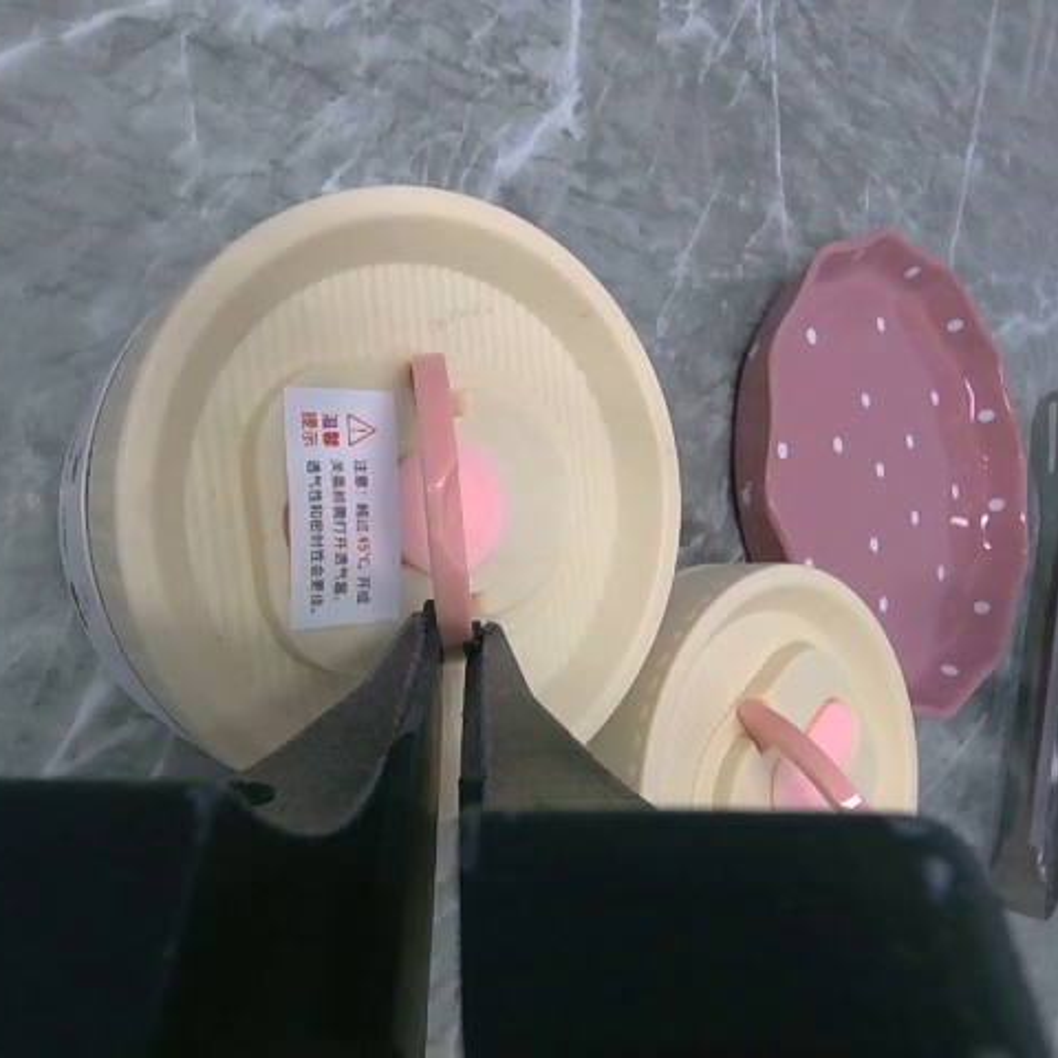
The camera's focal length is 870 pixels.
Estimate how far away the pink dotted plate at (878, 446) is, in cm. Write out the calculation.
Real size ≈ 18.5 cm
Edge pixels: (834, 246), (927, 715)
Size in pixels = √((927 − 834)² + (715 − 246)²) = 478 px
Distance = focal length × real size ÷ size in pixels = 870 × 18.5 ÷ 478 = 33.7 cm
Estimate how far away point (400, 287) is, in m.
0.16
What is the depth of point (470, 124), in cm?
25.4
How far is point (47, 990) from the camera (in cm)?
2.9
